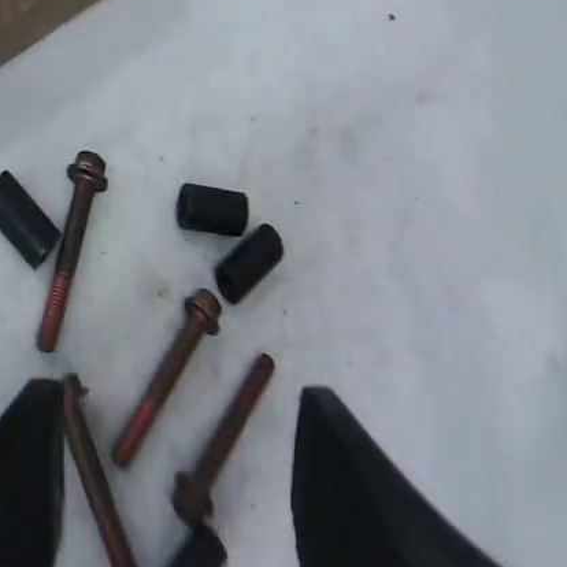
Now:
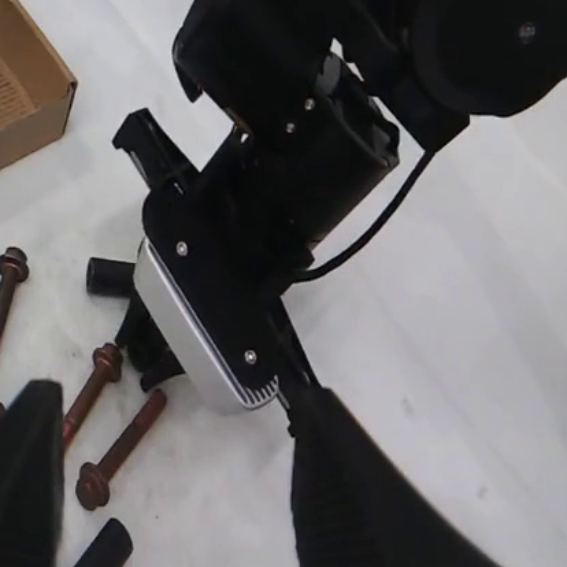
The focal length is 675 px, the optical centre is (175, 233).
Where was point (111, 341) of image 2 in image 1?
[209, 284]
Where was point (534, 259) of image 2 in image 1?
out of view
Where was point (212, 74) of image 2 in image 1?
moved
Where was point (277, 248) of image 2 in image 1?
moved
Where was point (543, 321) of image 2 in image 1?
out of view
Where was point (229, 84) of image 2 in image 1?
moved
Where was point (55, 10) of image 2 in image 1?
out of view
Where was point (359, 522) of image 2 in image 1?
on the gripper
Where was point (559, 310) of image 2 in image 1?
out of view
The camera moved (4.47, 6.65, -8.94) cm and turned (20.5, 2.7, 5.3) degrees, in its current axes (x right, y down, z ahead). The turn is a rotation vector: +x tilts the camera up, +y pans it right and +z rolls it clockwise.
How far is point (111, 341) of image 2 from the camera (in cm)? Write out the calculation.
Same point in image 1: (209, 284)
Lens distortion: small
With the camera's turn undone = (209, 284) rotated by (-20.5, -2.7, -5.3) degrees = (196, 542)
Disparity in y = 542 - 341 = 201 px
Pixels from centre = 542 - 233 = 309 px
Depth = (focal length * move down - pixels from centre * move ahead) / disparity = (675 * 6.65 - 309 * (-8.94)) / 201 = (4488.75 - (-2762.46)) / 201 = 7251.21 / 201 = 36.1 cm
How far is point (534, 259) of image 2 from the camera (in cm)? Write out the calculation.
Same point in image 1: out of view, so can't triangulate
Depth by eye: about 49.5 cm
